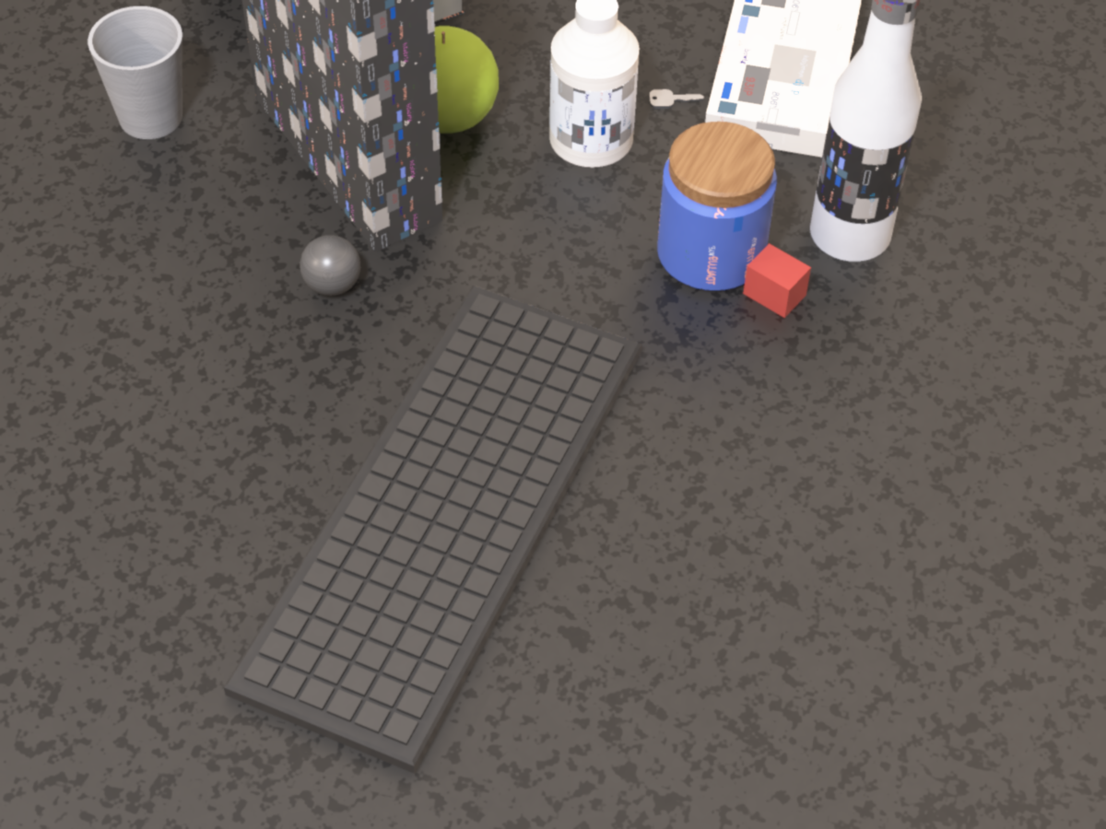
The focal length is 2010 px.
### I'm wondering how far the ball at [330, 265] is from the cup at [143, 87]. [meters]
0.21

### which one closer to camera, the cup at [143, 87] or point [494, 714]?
point [494, 714]

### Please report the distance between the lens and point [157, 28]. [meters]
1.51

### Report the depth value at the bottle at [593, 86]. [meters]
1.46

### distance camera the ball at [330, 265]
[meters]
1.41

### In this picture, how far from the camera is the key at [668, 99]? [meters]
1.56

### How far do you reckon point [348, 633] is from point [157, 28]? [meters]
0.53

